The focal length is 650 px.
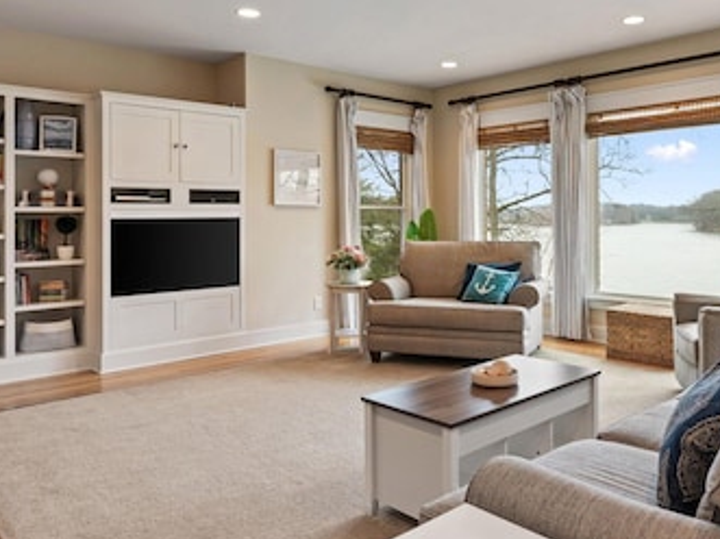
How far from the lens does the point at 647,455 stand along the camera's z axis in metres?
1.84

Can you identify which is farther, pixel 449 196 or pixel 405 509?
pixel 449 196

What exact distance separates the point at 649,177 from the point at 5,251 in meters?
5.11

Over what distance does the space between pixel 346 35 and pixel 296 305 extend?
8.23ft

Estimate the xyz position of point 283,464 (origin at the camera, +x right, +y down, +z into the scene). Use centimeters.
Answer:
(-33, 89, 314)

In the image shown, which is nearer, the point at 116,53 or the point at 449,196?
the point at 116,53

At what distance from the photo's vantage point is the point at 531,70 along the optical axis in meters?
6.01

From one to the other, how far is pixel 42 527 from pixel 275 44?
3.99 meters

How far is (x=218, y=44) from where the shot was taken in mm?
5425

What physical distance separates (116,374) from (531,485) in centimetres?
435

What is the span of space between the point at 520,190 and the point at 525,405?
4.25 metres

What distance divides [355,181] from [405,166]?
799mm

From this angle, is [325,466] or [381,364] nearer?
[325,466]

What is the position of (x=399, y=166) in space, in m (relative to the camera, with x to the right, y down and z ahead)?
(0.44, -1.13, 6.92)

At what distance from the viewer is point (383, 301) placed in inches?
207

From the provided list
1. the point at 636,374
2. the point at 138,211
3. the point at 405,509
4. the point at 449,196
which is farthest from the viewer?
the point at 449,196

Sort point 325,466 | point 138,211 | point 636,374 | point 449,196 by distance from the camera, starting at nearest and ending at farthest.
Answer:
point 325,466, point 636,374, point 138,211, point 449,196

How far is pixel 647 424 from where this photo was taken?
2090mm

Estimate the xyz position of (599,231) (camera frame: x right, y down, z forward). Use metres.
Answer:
(2.23, -0.35, 5.75)

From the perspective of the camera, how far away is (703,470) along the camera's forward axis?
1277 millimetres

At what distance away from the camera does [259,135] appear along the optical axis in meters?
5.85

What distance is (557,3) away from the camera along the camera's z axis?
13.5 feet

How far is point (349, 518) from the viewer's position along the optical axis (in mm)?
2563
